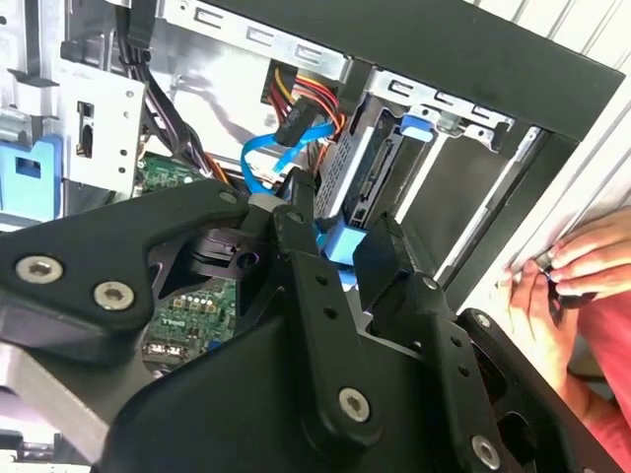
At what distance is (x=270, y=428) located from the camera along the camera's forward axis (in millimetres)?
63

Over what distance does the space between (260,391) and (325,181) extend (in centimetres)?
22.6

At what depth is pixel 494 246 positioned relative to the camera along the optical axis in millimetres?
240

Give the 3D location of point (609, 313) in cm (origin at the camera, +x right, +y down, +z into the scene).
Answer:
(46.6, 12.7, 60.8)

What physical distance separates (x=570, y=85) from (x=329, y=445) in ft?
0.68

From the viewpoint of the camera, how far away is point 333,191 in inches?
10.05

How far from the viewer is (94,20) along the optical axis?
7.33 inches

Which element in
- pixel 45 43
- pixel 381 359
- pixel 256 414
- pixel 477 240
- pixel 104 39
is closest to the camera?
pixel 256 414

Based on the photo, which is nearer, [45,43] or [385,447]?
[385,447]

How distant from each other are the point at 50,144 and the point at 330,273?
164 millimetres

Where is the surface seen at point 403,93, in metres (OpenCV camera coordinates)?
(0.043, -0.068, 0.188)

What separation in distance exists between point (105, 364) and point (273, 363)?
0.096 ft

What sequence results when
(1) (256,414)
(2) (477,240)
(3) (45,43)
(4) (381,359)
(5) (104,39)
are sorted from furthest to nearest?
(2) (477,240)
(5) (104,39)
(3) (45,43)
(4) (381,359)
(1) (256,414)

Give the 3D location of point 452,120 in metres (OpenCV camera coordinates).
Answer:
(0.074, -0.061, 0.209)

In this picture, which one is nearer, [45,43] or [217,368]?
[217,368]

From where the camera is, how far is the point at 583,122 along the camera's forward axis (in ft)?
0.66

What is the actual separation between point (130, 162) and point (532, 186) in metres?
0.22

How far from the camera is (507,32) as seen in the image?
173mm

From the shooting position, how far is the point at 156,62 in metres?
0.27

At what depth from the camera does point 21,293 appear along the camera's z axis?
0.198 feet

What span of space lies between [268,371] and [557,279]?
485 mm

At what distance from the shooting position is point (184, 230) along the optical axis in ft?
0.32

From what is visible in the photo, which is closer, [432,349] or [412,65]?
[432,349]
